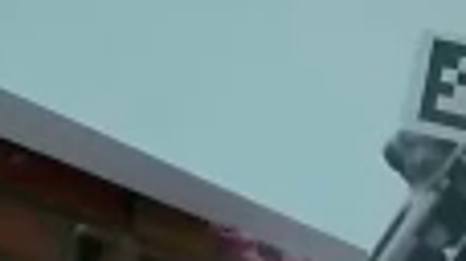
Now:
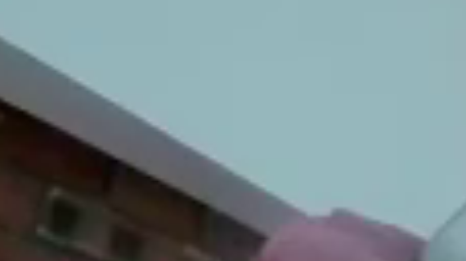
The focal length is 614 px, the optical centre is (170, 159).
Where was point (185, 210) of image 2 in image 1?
[206, 235]
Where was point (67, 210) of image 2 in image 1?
[93, 244]
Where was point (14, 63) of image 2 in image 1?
[28, 113]
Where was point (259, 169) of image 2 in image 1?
[273, 193]
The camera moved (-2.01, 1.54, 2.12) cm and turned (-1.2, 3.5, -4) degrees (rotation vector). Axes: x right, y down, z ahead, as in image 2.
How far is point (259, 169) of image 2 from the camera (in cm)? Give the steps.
In image 1: (273, 193)
Lens distortion: small
With the camera's turn undone = (273, 193) rotated by (1.2, -3.5, 4) degrees = (233, 186)
Parallax in x = 233 - 259 = -26 px
Pixels from centre = 233 - 170 = 63 px
Depth = (focal length × move right - pixels from centre × move ahead) / parallax = (614 × (-2.01) - 63 × 2.12) / (-26) = (-1234.14 - 133.56) / (-26) = -1367.7 / (-26) = 52.6 cm
